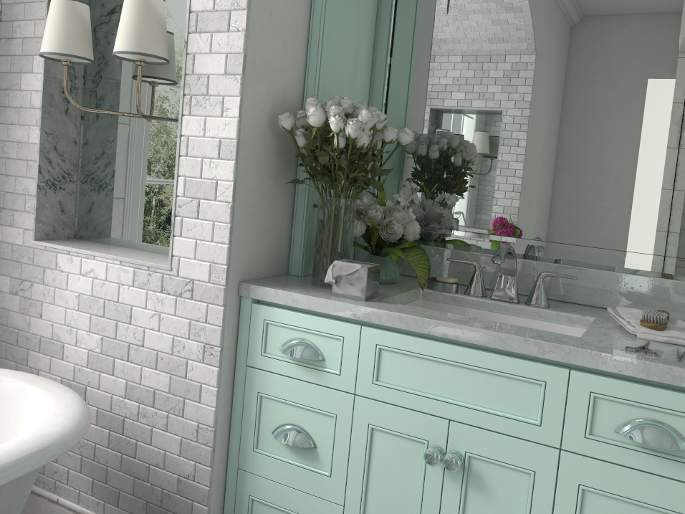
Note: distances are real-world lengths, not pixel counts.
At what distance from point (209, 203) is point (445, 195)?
95 centimetres

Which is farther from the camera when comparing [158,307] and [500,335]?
[158,307]

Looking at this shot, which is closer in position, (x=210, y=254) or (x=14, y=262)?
(x=210, y=254)

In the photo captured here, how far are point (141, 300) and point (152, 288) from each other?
7 centimetres

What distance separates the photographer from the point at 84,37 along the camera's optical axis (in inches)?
87.9

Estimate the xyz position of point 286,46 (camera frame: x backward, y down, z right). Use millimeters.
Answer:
(-2147, -720, -193)

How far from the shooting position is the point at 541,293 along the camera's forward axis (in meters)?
2.16

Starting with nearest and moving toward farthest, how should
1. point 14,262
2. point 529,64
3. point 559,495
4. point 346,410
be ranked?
point 559,495 < point 346,410 < point 529,64 < point 14,262

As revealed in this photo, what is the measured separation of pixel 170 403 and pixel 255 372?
332 millimetres

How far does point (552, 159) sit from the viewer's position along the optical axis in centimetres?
230

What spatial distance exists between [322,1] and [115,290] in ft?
4.15

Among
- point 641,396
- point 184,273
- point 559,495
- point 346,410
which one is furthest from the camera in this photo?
point 184,273

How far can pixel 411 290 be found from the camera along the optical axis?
7.40 feet

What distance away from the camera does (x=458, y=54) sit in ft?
8.00

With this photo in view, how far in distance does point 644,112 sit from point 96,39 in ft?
6.83

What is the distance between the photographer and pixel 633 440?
1543 millimetres

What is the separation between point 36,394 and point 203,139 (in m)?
0.97

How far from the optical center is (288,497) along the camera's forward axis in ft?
6.80

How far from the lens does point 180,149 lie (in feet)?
6.87

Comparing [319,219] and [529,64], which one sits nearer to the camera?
[319,219]

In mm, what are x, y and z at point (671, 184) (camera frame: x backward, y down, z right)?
(-2128, -245, 1113)

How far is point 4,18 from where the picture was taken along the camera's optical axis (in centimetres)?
248

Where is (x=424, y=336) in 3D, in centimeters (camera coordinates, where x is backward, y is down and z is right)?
(-186, 23, 24)
